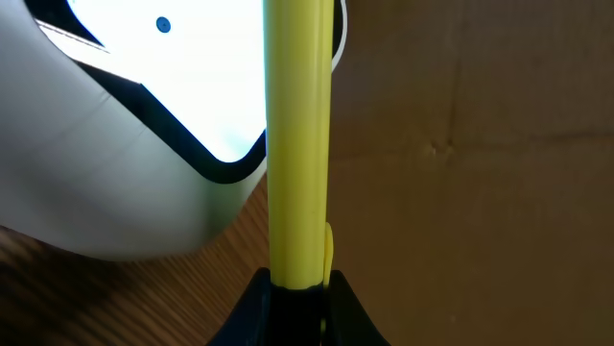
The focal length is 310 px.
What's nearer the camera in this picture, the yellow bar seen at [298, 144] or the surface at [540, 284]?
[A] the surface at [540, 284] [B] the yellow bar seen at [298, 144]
[B] the yellow bar seen at [298, 144]
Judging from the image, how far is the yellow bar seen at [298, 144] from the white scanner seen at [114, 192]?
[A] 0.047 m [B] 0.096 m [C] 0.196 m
[A] 0.047 m
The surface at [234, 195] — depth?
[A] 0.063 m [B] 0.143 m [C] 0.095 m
[C] 0.095 m
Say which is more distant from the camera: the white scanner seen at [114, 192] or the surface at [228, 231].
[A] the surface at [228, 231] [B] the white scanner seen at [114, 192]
[A] the surface at [228, 231]
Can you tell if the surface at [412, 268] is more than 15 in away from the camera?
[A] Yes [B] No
[B] No
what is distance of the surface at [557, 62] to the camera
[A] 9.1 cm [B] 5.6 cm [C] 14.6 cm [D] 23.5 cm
[C] 14.6 cm
